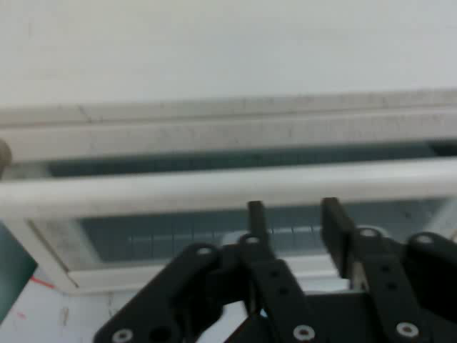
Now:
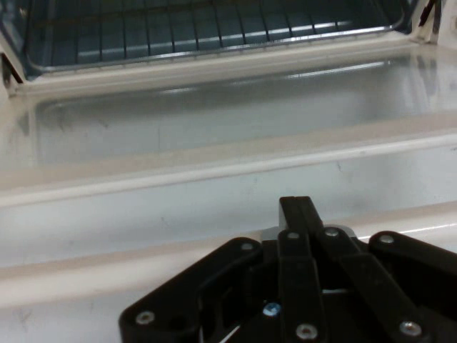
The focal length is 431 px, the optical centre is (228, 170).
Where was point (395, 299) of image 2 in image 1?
on the gripper
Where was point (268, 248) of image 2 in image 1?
on the gripper
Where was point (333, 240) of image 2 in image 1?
on the gripper
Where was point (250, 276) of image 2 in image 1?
moved
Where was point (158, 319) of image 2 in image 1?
on the gripper
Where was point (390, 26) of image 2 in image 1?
hidden
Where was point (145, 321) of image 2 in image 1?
on the gripper
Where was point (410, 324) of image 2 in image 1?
on the gripper
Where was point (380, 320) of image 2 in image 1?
on the gripper
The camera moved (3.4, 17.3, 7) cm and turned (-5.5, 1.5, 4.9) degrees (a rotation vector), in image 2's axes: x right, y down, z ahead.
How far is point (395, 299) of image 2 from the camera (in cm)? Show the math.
In image 1: it moves with the camera, so can't triangulate
Depth by eye ~ 10.3 cm
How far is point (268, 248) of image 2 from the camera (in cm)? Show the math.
In image 1: it moves with the camera, so can't triangulate
Depth by eye ~ 14.8 cm
